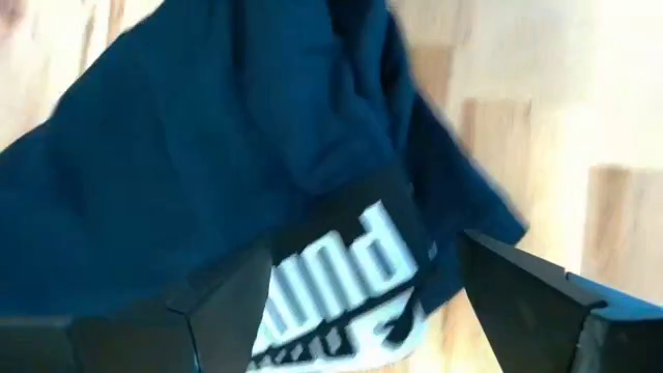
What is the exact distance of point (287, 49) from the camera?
0.133m

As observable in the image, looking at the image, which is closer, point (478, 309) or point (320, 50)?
point (478, 309)

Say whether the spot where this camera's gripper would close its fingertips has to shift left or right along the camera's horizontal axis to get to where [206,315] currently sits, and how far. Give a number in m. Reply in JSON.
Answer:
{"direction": "left", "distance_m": 0.035}

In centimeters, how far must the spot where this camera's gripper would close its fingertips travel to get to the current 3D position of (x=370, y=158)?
3.6

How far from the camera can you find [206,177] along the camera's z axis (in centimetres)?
14.9

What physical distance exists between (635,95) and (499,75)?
0.154 feet

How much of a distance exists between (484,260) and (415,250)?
0.110 ft

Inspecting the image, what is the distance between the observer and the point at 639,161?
0.120m

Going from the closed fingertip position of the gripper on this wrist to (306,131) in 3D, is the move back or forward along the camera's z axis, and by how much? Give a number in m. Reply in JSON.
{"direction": "forward", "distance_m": 0.024}

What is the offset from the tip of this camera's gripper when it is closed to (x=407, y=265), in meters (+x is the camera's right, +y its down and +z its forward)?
(0.015, 0.009, 0.011)

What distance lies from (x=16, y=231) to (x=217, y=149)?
0.112 meters

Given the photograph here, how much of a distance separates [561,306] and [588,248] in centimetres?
7.7

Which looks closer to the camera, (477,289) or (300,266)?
(477,289)

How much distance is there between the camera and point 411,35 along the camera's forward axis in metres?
0.139

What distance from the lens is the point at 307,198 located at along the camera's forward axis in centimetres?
13.7

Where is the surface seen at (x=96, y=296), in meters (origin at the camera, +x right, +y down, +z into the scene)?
(-0.113, 0.051, 0.157)

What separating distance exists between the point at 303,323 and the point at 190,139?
93mm

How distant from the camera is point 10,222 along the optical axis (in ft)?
0.537

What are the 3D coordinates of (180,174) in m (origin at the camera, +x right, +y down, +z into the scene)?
(-0.070, -0.006, 0.151)

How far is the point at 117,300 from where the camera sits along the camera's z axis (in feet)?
0.510

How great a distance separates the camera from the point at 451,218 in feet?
0.417

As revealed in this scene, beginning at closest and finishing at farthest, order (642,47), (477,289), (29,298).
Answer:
(477,289) < (642,47) < (29,298)

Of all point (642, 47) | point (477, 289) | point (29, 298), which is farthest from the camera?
point (29, 298)

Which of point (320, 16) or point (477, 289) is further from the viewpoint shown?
point (320, 16)

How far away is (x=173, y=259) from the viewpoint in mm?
151

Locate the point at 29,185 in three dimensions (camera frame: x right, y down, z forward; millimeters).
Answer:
(-152, -1, 165)

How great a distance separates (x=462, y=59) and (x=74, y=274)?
201 mm
